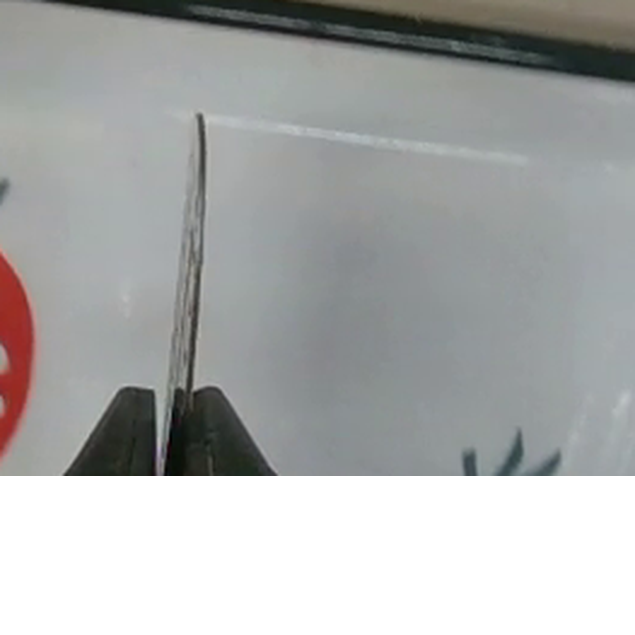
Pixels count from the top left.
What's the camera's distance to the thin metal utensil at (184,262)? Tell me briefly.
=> Approximately 20.7cm.
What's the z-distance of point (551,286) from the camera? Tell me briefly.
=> Maybe 22.7cm.
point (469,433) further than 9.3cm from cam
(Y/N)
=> Y.
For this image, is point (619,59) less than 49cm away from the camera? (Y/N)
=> Y.
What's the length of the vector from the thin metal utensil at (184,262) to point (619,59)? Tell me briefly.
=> Close to 9.9cm.
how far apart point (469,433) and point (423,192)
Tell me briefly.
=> About 5.2cm apart.
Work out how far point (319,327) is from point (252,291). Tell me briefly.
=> My estimate is 1.6cm.
